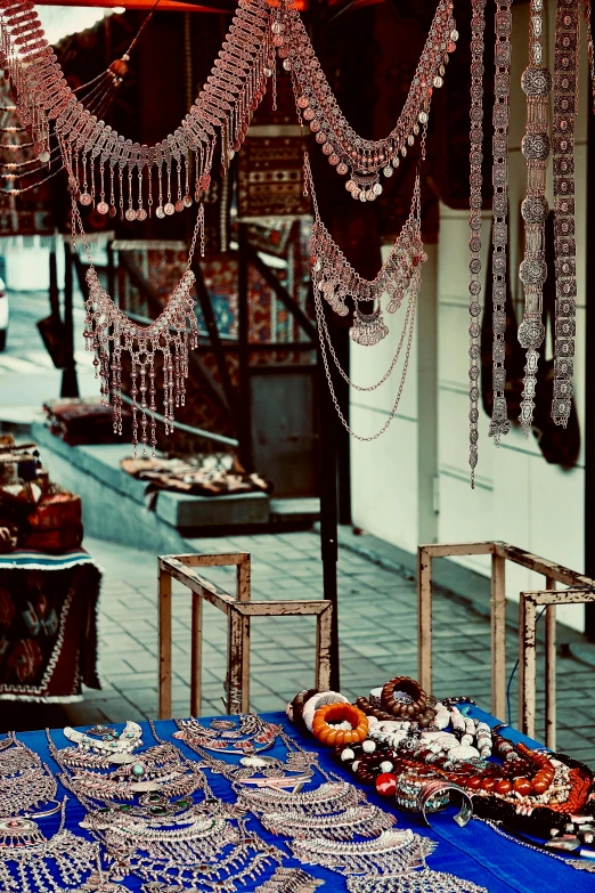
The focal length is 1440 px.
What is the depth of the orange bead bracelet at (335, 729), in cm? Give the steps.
Edges: (312, 724), (368, 724)
True span ≈ 15.0 cm
Span in pixels = 368 − 312 = 56 px
Depth = focal length × true span / span in pixels = 1440 × 15.0 / 56 = 385.7 cm
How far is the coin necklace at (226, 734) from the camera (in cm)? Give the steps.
Edges: (173, 737), (281, 729)
True span ≈ 29.2 cm
Span in pixels = √((281 − 173)² + (737 − 729)²) = 108 px
Depth = focal length × true span / span in pixels = 1440 × 29.2 / 108 = 389.3 cm
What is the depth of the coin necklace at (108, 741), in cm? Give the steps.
Edges: (65, 736), (141, 729)
True span ≈ 20.7 cm
Span in pixels = √((141 − 65)² + (736 − 729)²) = 76 px
Depth = focal length × true span / span in pixels = 1440 × 20.7 / 76 = 392.2 cm
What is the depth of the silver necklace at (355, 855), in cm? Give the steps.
Edges: (293, 856), (434, 849)
True span ≈ 30.3 cm
Span in pixels = √((434 − 293)² + (856 − 849)²) = 141 px
Depth = focal length × true span / span in pixels = 1440 × 30.3 / 141 = 309.4 cm
